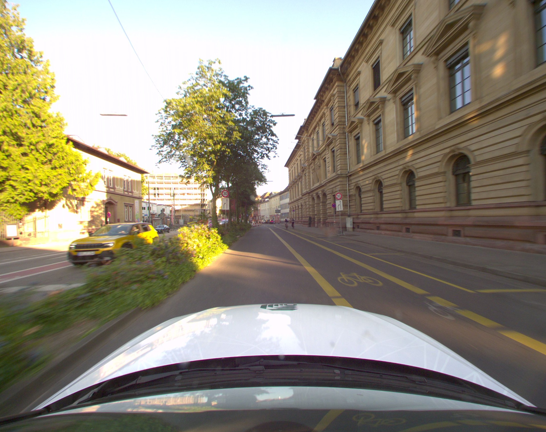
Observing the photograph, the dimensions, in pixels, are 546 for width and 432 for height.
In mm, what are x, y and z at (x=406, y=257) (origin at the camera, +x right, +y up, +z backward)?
(5204, -1587, -8585)

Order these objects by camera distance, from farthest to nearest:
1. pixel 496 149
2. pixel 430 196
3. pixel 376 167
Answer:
1. pixel 376 167
2. pixel 430 196
3. pixel 496 149

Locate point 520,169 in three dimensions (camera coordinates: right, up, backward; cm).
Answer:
(907, 168, -809)

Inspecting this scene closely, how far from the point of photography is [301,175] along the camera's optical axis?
148ft

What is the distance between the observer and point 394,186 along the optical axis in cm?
1545

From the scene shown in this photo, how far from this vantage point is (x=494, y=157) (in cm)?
895

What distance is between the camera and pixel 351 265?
7228 mm

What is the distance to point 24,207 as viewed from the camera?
746 inches

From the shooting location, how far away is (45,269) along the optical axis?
8.03 m

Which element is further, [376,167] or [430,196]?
[376,167]

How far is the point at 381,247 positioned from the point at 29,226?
30470mm

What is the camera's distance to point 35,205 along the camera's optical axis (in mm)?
21586

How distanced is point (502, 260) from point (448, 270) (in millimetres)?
2113

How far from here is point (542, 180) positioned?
7831 millimetres

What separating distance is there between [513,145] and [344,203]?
14.7 m

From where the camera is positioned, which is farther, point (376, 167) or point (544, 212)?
point (376, 167)

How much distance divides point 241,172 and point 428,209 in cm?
1442

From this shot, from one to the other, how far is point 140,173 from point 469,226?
42688mm

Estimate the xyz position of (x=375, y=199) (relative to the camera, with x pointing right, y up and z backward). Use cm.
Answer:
(842, 133, -1821)

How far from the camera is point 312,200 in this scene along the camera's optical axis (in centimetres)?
3555

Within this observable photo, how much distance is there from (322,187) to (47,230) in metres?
29.7

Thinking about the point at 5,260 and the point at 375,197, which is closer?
the point at 5,260

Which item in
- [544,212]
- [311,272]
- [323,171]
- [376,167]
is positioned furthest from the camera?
[323,171]
